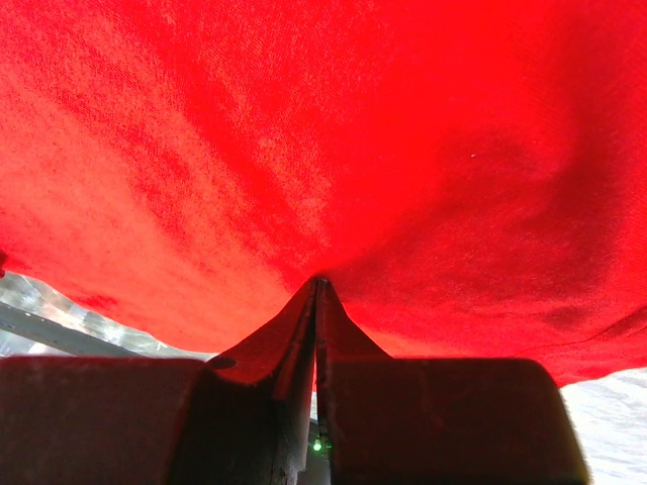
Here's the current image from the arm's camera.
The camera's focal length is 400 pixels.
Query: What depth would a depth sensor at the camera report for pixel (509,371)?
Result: 1.3 inches
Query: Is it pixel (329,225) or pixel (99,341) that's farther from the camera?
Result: pixel (99,341)
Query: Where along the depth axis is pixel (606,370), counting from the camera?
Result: 5.5 inches
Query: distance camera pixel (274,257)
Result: 5.4 inches
